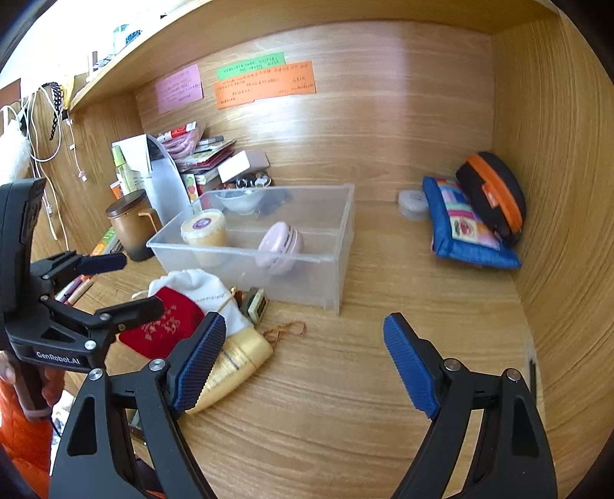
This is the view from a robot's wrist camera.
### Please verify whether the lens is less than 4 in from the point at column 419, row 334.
nope

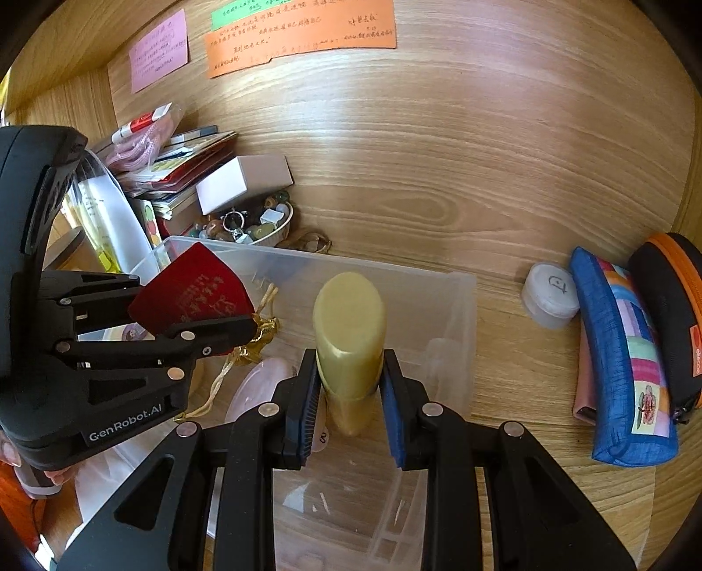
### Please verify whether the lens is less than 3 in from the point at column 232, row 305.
nope

